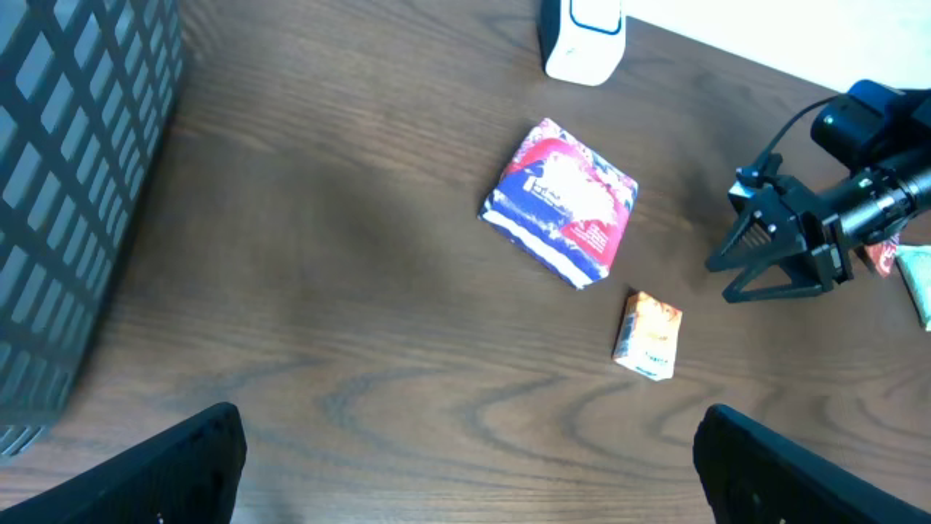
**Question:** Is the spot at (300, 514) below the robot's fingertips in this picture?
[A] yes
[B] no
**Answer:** [A]

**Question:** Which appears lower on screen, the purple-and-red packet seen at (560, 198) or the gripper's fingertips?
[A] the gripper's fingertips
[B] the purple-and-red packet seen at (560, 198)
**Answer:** [A]

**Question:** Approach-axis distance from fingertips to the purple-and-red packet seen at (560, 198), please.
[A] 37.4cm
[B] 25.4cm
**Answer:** [A]

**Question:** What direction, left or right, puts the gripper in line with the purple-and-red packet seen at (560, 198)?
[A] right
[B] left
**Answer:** [A]

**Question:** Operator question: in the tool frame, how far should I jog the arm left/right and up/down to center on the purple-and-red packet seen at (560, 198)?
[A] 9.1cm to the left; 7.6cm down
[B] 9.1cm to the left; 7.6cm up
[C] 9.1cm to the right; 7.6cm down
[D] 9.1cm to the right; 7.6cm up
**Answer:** [C]

